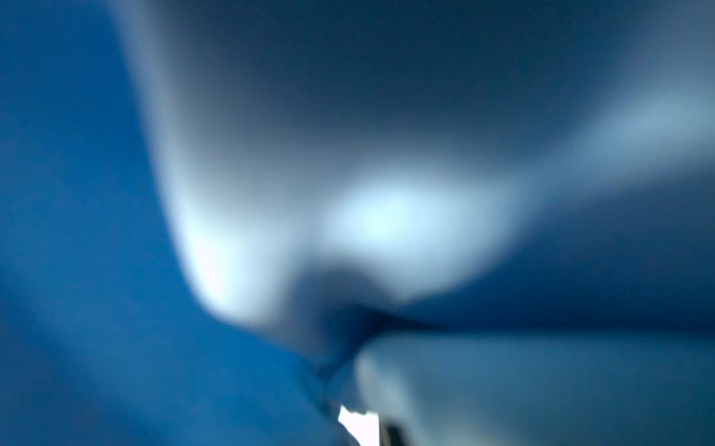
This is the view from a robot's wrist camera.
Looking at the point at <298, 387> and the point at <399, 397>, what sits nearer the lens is the point at <399, 397>.
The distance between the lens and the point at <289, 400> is 0.080 m.
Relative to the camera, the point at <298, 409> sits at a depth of 0.078 m.
